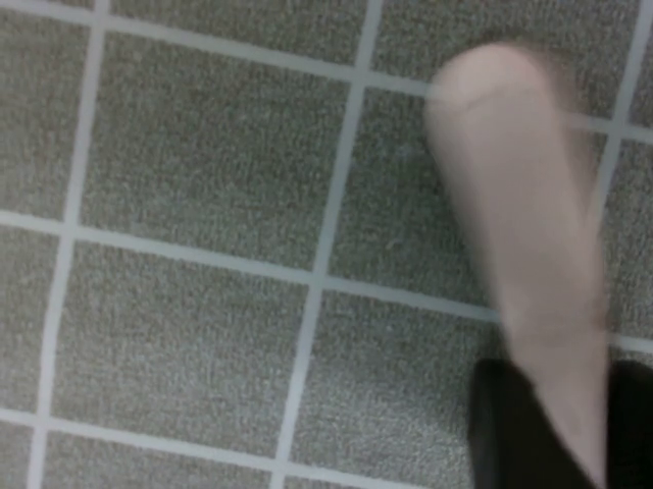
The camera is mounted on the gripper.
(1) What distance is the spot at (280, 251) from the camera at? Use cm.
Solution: Around 12.4 centimetres.
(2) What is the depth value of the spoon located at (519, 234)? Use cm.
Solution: Around 11.6 centimetres.
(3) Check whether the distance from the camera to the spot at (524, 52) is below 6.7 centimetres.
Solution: No.
